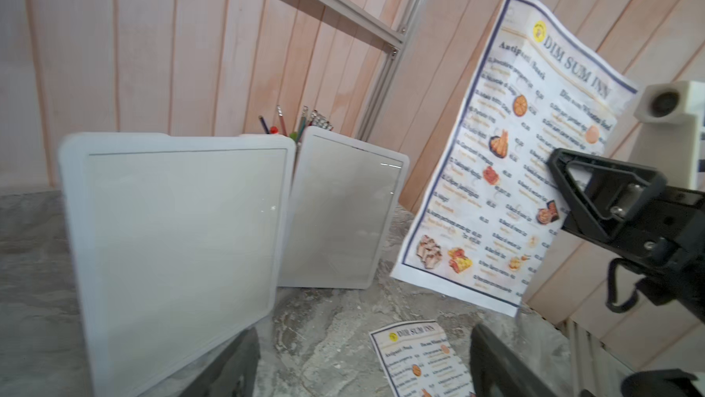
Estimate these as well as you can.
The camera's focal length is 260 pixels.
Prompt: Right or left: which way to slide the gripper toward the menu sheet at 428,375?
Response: Right

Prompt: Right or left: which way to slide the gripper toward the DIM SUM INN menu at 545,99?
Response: Right

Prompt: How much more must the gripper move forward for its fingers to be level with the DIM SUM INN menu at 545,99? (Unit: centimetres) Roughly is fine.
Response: Approximately 14 centimetres

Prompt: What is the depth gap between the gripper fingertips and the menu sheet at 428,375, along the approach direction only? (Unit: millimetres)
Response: Approximately 149 millimetres

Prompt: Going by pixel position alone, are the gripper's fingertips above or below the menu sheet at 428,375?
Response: Above

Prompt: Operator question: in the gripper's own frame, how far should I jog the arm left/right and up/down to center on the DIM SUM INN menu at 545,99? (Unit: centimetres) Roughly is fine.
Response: 14 centimetres right, 6 centimetres up

